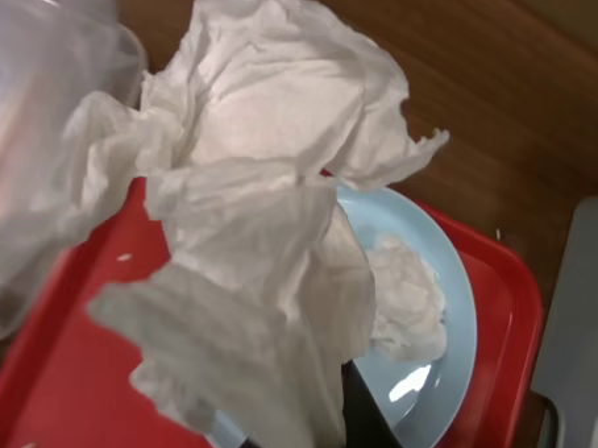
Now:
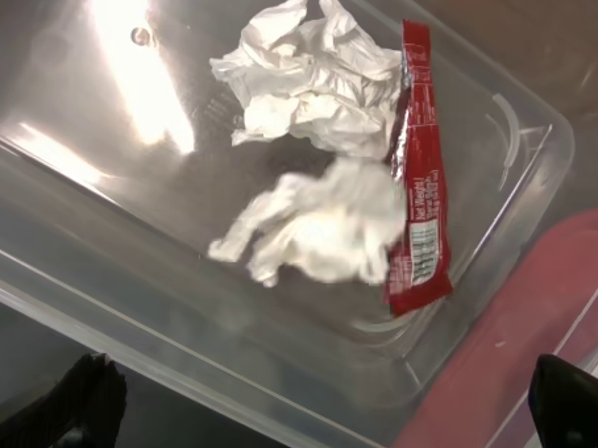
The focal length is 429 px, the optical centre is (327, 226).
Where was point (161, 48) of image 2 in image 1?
out of view
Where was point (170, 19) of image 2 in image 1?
out of view
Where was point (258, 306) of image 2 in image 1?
out of view
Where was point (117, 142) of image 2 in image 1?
out of view
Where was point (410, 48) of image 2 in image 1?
out of view
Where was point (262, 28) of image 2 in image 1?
out of view
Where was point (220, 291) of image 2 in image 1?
out of view
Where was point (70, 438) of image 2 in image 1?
on the gripper
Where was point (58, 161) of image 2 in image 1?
out of view
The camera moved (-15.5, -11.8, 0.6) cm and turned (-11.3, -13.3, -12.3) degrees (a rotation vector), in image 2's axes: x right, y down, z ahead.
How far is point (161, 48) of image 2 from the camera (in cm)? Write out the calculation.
In image 1: out of view, so can't triangulate
Depth ≈ 21.2 cm
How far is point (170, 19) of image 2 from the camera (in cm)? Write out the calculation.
In image 1: out of view, so can't triangulate
Depth ≈ 21.1 cm
